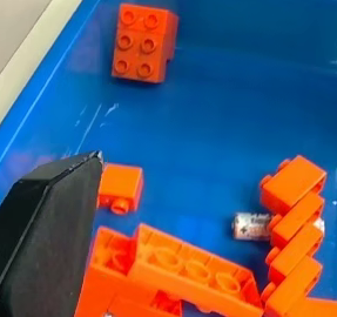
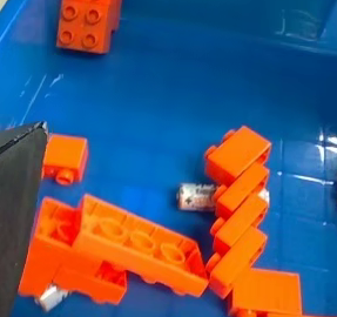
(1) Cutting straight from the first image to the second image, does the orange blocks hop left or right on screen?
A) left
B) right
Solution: A)
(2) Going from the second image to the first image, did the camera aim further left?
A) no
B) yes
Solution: B)
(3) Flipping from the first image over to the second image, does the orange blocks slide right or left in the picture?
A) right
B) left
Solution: B)
